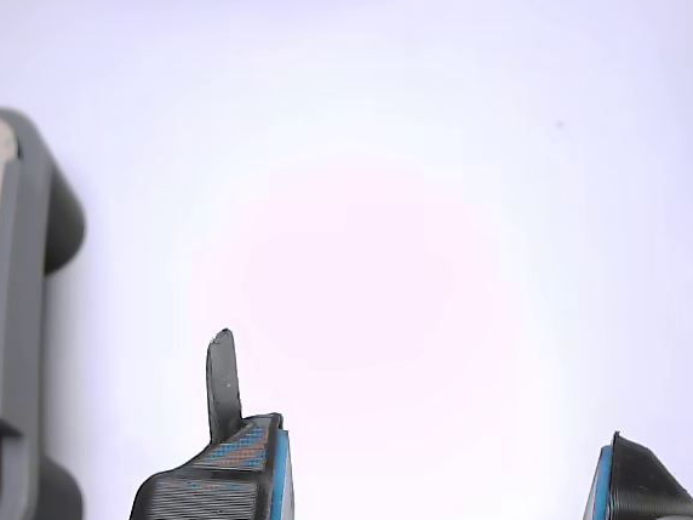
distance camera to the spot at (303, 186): 0.323 meters
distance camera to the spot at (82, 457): 0.279 meters
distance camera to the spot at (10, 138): 0.275 meters
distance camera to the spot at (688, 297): 0.294 meters
